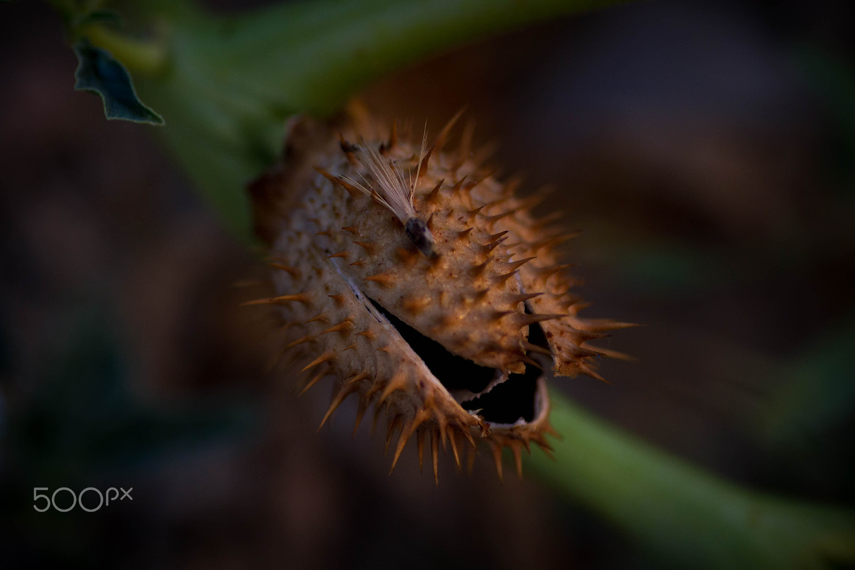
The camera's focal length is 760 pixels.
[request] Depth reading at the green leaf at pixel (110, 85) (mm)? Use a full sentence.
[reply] The z-distance from the camera to the green leaf at pixel (110, 85) is 89 mm.
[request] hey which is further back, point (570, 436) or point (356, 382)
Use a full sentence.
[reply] Between point (570, 436) and point (356, 382), the more distant from the lens is point (570, 436).
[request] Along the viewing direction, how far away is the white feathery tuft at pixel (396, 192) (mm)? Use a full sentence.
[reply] From where the picture was taken, the white feathery tuft at pixel (396, 192) is about 81 mm away.
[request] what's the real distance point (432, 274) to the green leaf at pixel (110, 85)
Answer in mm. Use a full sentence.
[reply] The green leaf at pixel (110, 85) lies at a distance from point (432, 274) of about 45 mm.
